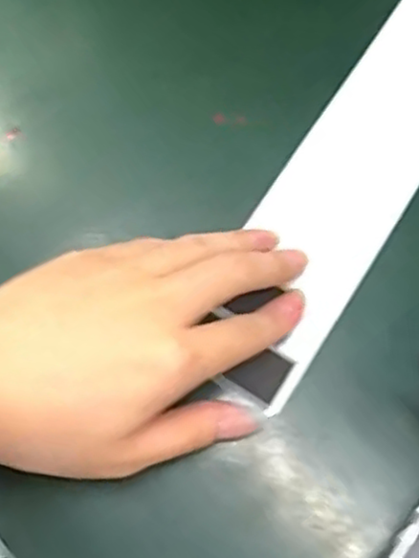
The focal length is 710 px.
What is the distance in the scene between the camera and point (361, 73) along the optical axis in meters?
0.37

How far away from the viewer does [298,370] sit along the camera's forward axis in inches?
12.39

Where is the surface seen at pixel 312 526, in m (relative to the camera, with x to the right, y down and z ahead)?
(0.042, 0.100, 0.293)

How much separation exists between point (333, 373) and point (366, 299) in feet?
0.12

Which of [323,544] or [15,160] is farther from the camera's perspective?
[15,160]

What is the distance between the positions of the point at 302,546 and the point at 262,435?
0.152 feet

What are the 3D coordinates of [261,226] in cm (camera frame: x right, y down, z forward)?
(2.5, -2.5, 33.7)

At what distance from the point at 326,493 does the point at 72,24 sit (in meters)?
0.27

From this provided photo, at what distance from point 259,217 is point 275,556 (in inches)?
5.83

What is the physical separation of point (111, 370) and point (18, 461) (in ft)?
0.17

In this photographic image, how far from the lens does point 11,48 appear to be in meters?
0.38

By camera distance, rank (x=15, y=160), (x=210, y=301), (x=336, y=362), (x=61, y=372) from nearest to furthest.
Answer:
(x=61, y=372)
(x=210, y=301)
(x=336, y=362)
(x=15, y=160)

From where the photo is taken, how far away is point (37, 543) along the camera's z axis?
0.30 meters

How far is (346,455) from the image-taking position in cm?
30.5

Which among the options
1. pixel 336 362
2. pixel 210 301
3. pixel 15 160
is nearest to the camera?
pixel 210 301

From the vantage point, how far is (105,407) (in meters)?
0.26

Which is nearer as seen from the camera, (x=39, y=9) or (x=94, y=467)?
(x=94, y=467)

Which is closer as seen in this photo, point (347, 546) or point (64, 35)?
point (347, 546)

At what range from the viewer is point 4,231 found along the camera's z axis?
344 mm

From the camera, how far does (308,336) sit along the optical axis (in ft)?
1.05

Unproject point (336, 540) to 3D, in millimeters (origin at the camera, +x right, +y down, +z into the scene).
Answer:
(51, 104, 290)

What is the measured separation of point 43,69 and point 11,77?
17 mm

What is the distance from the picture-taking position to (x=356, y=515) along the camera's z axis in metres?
0.29
